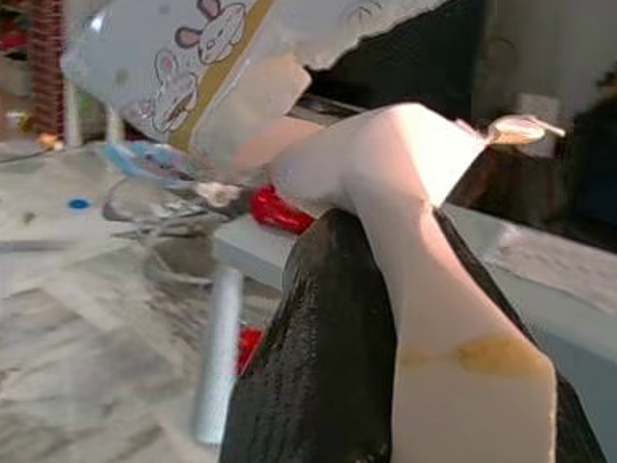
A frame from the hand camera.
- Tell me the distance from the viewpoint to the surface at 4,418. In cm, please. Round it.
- 131 cm
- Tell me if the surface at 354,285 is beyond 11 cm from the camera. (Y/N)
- N
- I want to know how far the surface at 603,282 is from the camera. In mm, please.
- 1103 mm
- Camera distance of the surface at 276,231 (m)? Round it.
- 1.14 m
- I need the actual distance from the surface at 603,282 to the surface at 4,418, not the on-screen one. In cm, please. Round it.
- 115 cm
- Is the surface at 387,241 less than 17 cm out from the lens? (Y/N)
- Y
